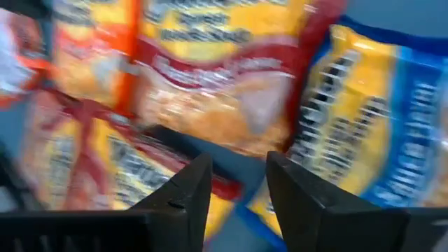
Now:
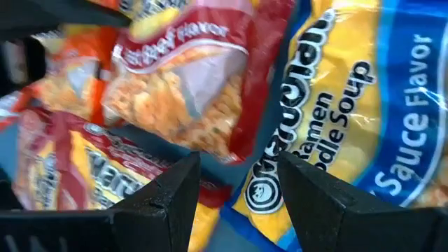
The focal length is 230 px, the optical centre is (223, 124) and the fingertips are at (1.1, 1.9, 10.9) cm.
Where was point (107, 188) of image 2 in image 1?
[128, 174]
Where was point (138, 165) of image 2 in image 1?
[159, 156]
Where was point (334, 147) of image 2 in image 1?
[348, 163]
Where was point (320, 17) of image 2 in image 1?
[344, 55]
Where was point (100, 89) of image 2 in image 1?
[127, 82]
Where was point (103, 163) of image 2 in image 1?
[126, 151]
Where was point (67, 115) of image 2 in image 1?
[93, 103]
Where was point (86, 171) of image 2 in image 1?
[107, 157]
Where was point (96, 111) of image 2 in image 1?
[121, 102]
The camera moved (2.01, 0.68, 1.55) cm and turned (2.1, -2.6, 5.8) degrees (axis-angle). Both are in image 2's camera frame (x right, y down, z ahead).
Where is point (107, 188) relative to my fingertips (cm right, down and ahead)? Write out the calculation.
Same point in image 1: (128, 174)
Lens distortion: small
With the camera's turn undone = (128, 174) rotated by (-2.1, 2.6, -5.8) degrees = (145, 191)
Disparity in x = 145 - 107 = 38 px
Pixels from centre = 145 - 223 = -78 px
Depth = (focal length × move right - pixels from centre × move ahead) / disparity = (230 × 2.01 - (-78) × 1.55) / 38 = (462.3 - (-120.9)) / 38 = 583.2 / 38 = 15.3 cm
Right of the camera = (x - centre x) × depth / focal length = (107 - 223) × 15.3 / 230 = -7.7 cm
Down from the camera = (y - centre y) × depth / focal length = (188 - 124) × 15.3 / 230 = 4.3 cm
From the fingertips = (right, down, depth) - fingertips = (-7.7, 4.3, 15.3) - (1.1, 1.9, 10.9) = (-8.8, 2.4, 4.4) cm
Between the fingers? no
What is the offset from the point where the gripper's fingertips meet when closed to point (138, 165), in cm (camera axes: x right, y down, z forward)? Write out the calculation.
Same point in image 1: (159, 156)
Lens distortion: small
With the camera's turn undone = (159, 156) rotated by (-2.1, 2.6, -5.8) degrees = (174, 170)
Disparity in x = 174 - 138 = 36 px
Pixels from centre = 174 - 223 = -49 px
Depth = (focal length × move right - pixels from centre × move ahead) / disparity = (230 × 2.01 - (-49) × 1.55) / 36 = (462.3 - (-75.95)) / 36 = 538.25 / 36 = 15.0 cm
Right of the camera = (x - centre x) × depth / focal length = (138 - 223) × 15.0 / 230 = -5.5 cm
Down from the camera = (y - centre y) × depth / focal length = (165 - 124) × 15.0 / 230 = 2.7 cm
From the fingertips = (right, down, depth) - fingertips = (-5.5, 2.7, 15.0) - (1.1, 1.9, 10.9) = (-6.6, 0.8, 4.1) cm
Between the fingers? no
